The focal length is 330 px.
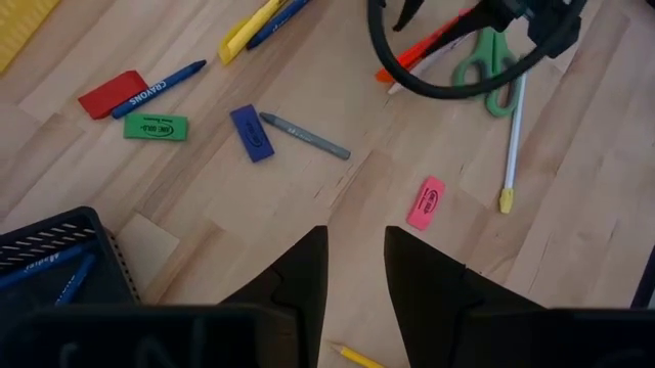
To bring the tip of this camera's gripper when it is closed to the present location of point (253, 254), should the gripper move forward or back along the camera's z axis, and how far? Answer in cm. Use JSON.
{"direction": "forward", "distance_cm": 17.1}

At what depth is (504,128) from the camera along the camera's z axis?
0.35 meters

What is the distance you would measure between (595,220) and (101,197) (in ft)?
1.60

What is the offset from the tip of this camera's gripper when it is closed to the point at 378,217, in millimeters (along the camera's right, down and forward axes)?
(35, 9, 199)

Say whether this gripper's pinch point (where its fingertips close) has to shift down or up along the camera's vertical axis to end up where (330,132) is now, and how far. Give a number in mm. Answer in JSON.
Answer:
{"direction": "up", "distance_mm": 70}

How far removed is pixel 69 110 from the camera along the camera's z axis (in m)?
0.26

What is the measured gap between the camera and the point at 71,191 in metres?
0.26

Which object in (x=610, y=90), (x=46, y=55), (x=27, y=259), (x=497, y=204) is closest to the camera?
(x=27, y=259)

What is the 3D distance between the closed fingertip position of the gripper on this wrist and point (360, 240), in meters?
0.20

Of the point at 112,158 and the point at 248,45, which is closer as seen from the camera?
the point at 112,158

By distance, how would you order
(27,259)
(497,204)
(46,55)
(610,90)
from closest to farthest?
(27,259) → (46,55) → (497,204) → (610,90)

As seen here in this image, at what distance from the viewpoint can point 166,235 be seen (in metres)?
0.27

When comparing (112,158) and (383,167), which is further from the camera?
(383,167)

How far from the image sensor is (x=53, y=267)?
9.59 inches

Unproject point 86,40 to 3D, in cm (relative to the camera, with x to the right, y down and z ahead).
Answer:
(-20.0, -12.1, 27.0)

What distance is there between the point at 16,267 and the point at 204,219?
130mm

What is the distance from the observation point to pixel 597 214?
36.7 centimetres

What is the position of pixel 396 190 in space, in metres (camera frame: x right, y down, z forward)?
(0.064, 0.003, 0.316)

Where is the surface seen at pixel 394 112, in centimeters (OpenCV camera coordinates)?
(6.4, -7.3, 32.4)

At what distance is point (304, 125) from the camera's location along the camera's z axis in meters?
0.30

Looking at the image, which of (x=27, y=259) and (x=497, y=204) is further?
(x=497, y=204)

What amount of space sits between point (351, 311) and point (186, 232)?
157 millimetres

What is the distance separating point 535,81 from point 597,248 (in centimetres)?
19.8

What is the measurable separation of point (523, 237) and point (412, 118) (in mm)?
170

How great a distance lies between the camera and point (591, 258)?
0.36 m

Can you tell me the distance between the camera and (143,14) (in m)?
0.28

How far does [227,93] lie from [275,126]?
0.05m
